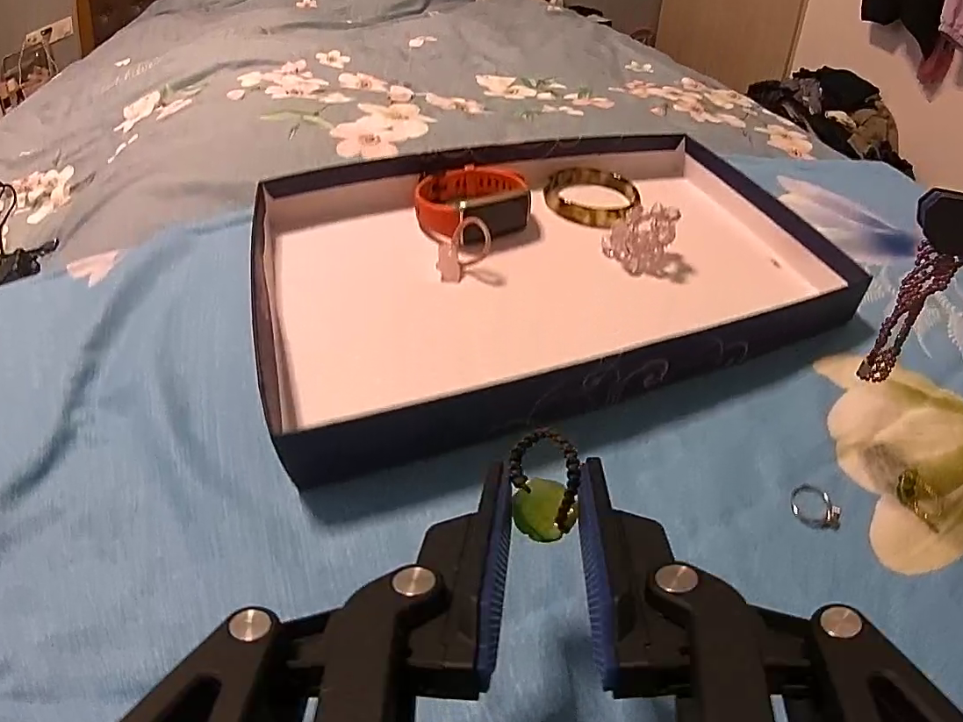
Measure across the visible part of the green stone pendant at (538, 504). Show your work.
Actual size ~ 1.4 cm
Endpoints: (523, 489), (566, 532)
Size in the image = sqrt((566 - 523)**2 + (532 - 489)**2) = 61 px
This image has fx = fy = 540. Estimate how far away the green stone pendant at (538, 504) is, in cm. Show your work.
Depth = focal length * actual size / size in the image = 540 * 1.4 / 61 = 12.4 cm
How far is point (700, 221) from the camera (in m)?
0.339
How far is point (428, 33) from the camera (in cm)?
105.2
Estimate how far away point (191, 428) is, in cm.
18.0
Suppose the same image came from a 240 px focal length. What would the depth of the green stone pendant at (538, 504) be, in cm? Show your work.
Depth = focal length * actual size / size in the image = 240 * 1.4 / 61 = 5.5 cm
